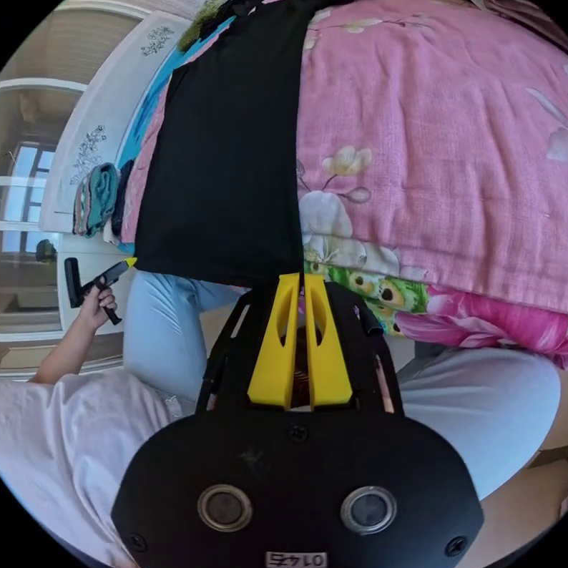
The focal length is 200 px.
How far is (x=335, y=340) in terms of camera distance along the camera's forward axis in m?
0.077

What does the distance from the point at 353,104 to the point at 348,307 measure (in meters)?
0.166

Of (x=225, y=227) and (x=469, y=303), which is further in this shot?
(x=225, y=227)

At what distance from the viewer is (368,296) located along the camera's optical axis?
159 mm

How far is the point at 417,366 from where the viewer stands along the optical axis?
0.187 meters

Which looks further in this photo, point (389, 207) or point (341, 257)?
point (341, 257)

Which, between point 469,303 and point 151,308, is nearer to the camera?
point 469,303

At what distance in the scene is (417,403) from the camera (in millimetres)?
138

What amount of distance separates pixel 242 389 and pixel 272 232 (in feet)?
0.491

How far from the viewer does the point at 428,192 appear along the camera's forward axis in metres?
0.100

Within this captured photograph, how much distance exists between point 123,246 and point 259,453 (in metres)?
1.034

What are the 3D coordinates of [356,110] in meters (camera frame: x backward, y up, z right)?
(-0.119, 0.141, 0.056)

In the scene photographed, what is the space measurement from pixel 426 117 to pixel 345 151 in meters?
0.069

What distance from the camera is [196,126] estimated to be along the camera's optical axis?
0.821ft

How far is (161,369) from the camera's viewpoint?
30.4cm

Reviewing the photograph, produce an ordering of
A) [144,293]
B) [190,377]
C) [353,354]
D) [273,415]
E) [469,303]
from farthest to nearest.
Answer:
[144,293] > [190,377] > [469,303] > [353,354] > [273,415]

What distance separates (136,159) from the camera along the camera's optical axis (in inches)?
22.21

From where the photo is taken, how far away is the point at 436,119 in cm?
8.4

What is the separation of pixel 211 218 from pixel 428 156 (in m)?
0.230

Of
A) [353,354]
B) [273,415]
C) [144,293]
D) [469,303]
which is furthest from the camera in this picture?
[144,293]

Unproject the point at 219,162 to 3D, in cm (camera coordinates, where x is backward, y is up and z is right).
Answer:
(-21.6, 14.9, -8.2)

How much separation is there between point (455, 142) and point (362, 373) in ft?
0.496

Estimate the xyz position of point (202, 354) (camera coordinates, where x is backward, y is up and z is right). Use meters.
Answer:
(-0.382, -0.144, -0.169)
